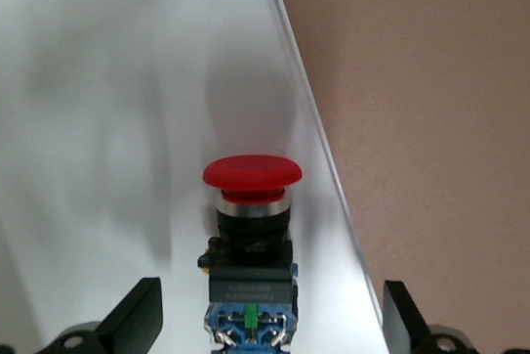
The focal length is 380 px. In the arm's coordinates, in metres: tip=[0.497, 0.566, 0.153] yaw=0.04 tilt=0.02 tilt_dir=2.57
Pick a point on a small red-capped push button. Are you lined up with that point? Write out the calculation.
Small red-capped push button: pixel (254, 179)
Going straight down, the gripper lands at: (276, 289)
Gap right in the image ≈ -0.006 m
Gap up in the image ≈ 0.052 m
Image right, in the arm's axes = (cos(yaw), sin(yaw)) = (cos(0.04), sin(0.04)) = (0.999, 0.040)
Image up, in the arm's axes = (-sin(yaw), cos(yaw)) = (-0.040, 0.999)
Move = gap right × image right + gap up × image up = -0.006 × (0.999, 0.040) + 0.052 × (-0.040, 0.999) = (-0.008, 0.052) m
Target = tip + move = (0.497, 0.566) + (-0.008, 0.052) = (0.489, 0.618) m
Distance to move = √((-0.008)² + 0.052²) = 0.053 m
Lined up (within 0.02 m)? 0.053 ≥ 0.02, so no
